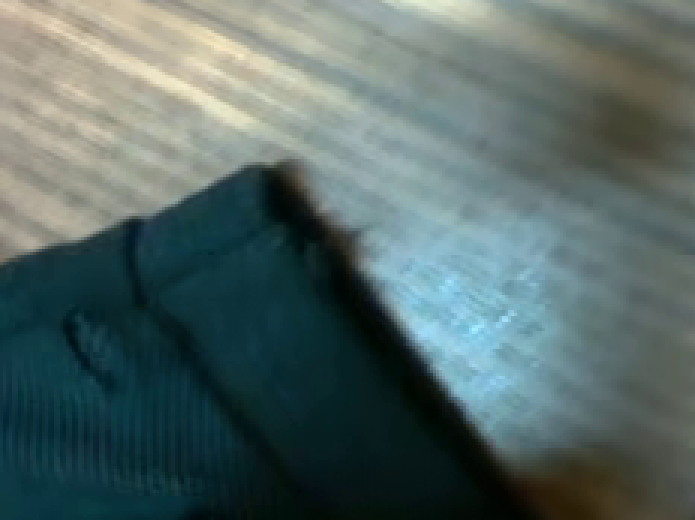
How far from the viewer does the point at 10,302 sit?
0.369ft

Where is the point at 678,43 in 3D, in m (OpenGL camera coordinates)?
(0.036, 0.024, -0.102)

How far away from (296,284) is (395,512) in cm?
2.7

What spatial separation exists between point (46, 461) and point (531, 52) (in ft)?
0.226

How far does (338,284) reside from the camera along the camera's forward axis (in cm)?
11.3

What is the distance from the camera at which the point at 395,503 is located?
10.5 centimetres

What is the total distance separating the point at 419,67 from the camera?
0.110 meters

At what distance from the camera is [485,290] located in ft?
0.356

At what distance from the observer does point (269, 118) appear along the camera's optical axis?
11.5cm

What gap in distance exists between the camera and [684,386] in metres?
0.103

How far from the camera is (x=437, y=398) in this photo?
0.110 meters

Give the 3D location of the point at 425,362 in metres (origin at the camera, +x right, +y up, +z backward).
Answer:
(0.009, -0.011, -0.111)

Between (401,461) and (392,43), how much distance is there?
46mm

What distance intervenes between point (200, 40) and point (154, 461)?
0.158 ft

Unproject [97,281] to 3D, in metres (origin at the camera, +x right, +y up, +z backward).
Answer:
(-0.027, -0.002, -0.111)

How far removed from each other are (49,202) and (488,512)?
0.064m

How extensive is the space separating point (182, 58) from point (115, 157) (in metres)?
0.014

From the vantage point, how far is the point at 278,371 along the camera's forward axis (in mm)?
107
